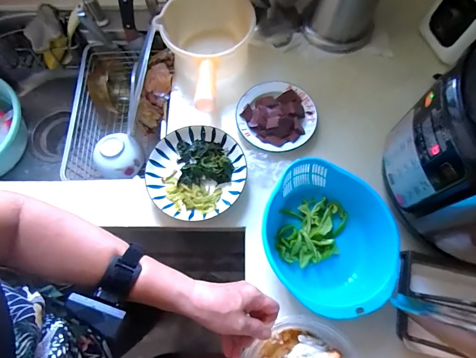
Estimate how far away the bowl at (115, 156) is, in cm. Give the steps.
Endpoints: (92, 156), (144, 156)
Physical span ≈ 12.4 cm
Apparent span = 144 - 92 = 52 px
Focal length ≈ 300 px
Distance = focal length × physical span / apparent span = 300 × 12.4 / 52 = 71.5 cm
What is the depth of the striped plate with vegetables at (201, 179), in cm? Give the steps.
Endpoints: (144, 173), (247, 173)
Physical span ≈ 18.7 cm
Apparent span = 247 - 144 = 103 px
Distance = focal length × physical span / apparent span = 300 × 18.7 / 103 = 54.5 cm
